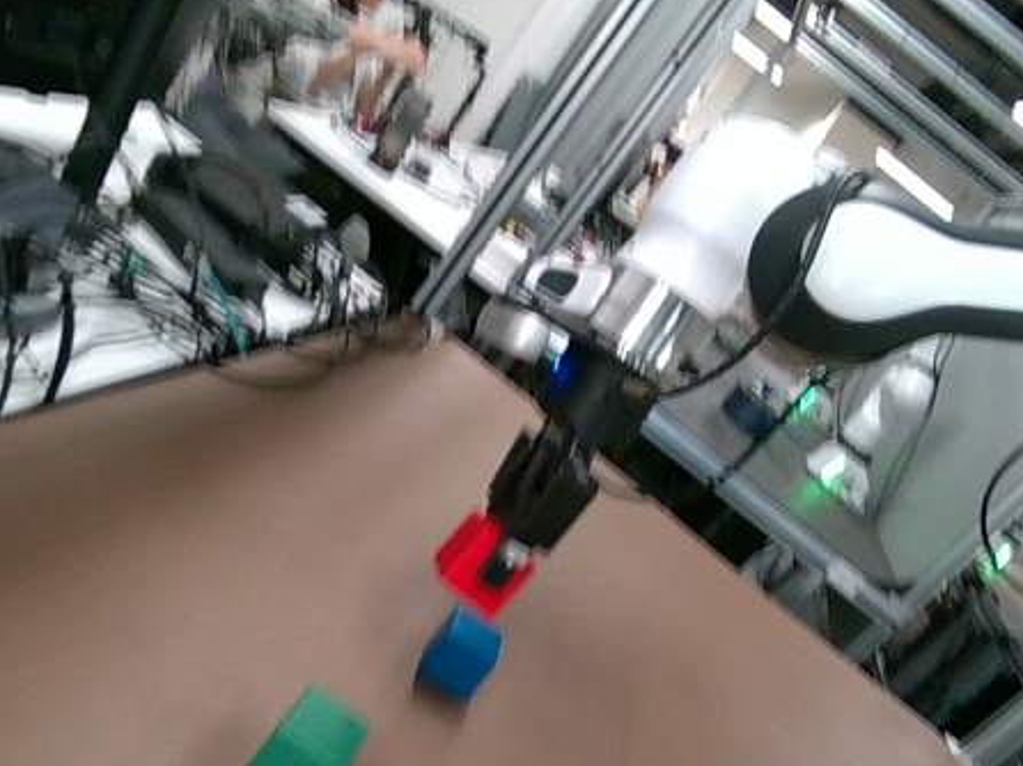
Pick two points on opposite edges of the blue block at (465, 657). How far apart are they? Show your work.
Physical size: about 5.6 cm
Edges: (434, 638), (490, 674)
Size in the image = sqrt((490 - 434)^2 + (674 - 638)^2) = 67 px
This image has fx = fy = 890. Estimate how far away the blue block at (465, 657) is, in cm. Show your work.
Depth = focal length * physical size / size in the image = 890 * 5.6 / 67 = 74.4 cm
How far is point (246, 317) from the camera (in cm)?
107.5
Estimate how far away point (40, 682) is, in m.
0.516
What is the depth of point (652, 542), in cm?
137.5
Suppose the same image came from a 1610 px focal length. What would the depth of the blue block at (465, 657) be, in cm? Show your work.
Depth = focal length * physical size / size in the image = 1610 * 5.6 / 67 = 134.6 cm
